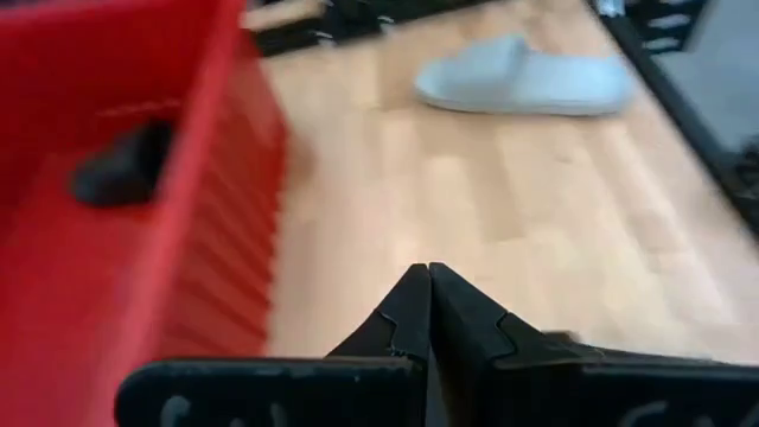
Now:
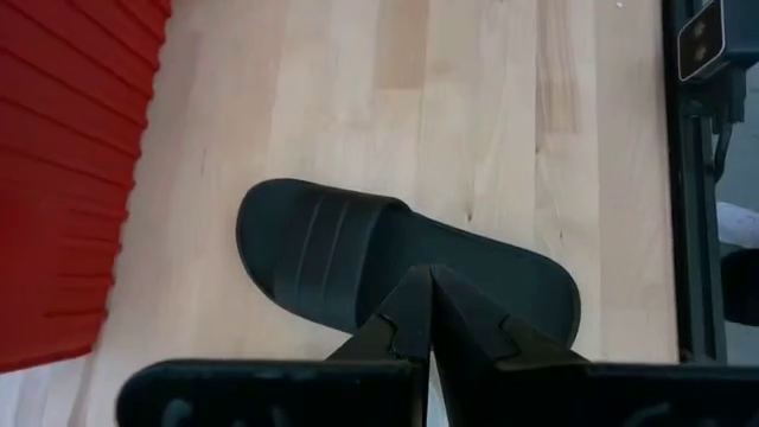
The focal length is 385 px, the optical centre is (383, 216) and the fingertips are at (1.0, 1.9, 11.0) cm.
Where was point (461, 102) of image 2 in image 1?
[569, 242]
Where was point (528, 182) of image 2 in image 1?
[657, 297]
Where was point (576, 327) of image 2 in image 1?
out of view
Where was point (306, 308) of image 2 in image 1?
out of view
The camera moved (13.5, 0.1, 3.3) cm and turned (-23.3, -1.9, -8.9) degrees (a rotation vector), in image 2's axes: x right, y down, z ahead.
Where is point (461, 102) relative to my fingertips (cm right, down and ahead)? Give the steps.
Same point in image 1: (569, 242)
Lens distortion: small
Without the rotation = (569, 242) rotated by (23.3, 1.9, 8.9) degrees = (599, 112)
Disparity in x = 599 - 461 = 138 px
Pixels from centre = 599 - 383 = 216 px
Depth = (focal length * move right - pixels from centre * move ahead) / disparity = (385 * 13.5 - 216 * 3.3) / 138 = (5197.5 - 712.8) / 138 = 4484.7 / 138 = 32.5 cm
Right of the camera = (x - centre x) * depth / focal length = (461 - 383) * 32.5 / 385 = 6.6 cm
Down from the camera = (y - centre y) * depth / focal length = (102 - 216) * 32.5 / 385 = -9.6 cm
From the fingertips = (right, down, depth) - fingertips = (6.6, -9.6, 32.5) - (1.0, 1.9, 11.0) = (5.6, -11.5, 21.5) cm
Would the fingertips close on that exact spot? no
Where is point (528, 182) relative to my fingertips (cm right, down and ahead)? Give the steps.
Same point in image 1: (657, 297)
Lens distortion: small
Without the rotation = (657, 297) rotated by (23.3, 1.9, 8.9) degrees = (666, 182)
Disparity in x = 666 - 528 = 138 px
Pixels from centre = 666 - 383 = 283 px
Depth = (focal length * move right - pixels from centre * move ahead) / disparity = (385 * 13.5 - 283 * 3.3) / 138 = (5197.5 - 933.9) / 138 = 4263.6 / 138 = 30.9 cm
Right of the camera = (x - centre x) * depth / focal length = (528 - 383) * 30.9 / 385 = 11.6 cm
Down from the camera = (y - centre y) * depth / focal length = (182 - 216) * 30.9 / 385 = -2.7 cm
From the fingertips = (right, down, depth) - fingertips = (11.6, -2.7, 30.9) - (1.0, 1.9, 11.0) = (10.6, -4.6, 19.9) cm
Would the fingertips close on that exact spot? no
